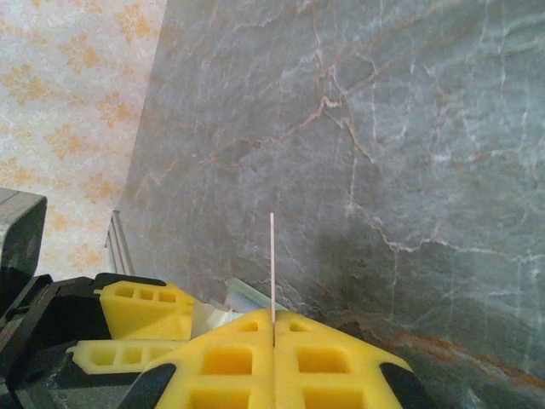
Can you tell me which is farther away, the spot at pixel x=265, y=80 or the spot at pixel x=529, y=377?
spot at pixel x=265, y=80

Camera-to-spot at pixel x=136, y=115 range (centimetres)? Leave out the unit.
58.2

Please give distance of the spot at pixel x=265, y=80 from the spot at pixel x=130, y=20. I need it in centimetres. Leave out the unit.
45.1

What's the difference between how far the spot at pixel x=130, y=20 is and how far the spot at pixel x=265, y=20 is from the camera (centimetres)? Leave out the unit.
31.2

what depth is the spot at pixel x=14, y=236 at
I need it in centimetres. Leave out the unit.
12.3

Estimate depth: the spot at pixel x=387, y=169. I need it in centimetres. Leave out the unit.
12.0

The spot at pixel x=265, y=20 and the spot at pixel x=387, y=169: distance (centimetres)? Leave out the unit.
15.2

